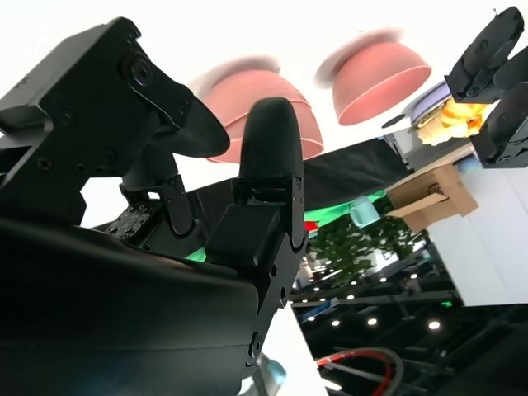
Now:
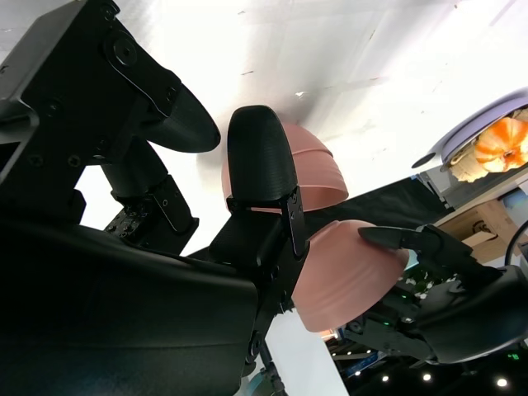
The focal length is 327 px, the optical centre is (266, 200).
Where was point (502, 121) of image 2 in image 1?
hidden
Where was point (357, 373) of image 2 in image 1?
[311, 318]
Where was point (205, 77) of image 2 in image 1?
[187, 12]
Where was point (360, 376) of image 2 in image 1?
[314, 322]
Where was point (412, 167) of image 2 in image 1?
[382, 127]
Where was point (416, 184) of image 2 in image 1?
[382, 144]
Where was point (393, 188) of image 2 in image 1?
[360, 147]
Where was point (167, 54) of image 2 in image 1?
out of view
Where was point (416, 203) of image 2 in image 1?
[380, 163]
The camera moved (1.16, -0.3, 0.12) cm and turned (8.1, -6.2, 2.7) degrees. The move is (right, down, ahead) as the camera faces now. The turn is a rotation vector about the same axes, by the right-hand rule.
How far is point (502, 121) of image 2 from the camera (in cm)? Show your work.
Same point in image 1: hidden, so can't triangulate
Estimated depth ≈ 57.9 cm
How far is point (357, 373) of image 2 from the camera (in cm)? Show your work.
Same point in image 1: (311, 318)
Lens distortion: small
With the camera's turn undone = (311, 318) rotated by (-8.1, 6.2, -2.7) degrees = (359, 374)
Shift in x = 359 − 357 = 2 px, too small to triangulate
Estimated depth ≈ 464.1 cm
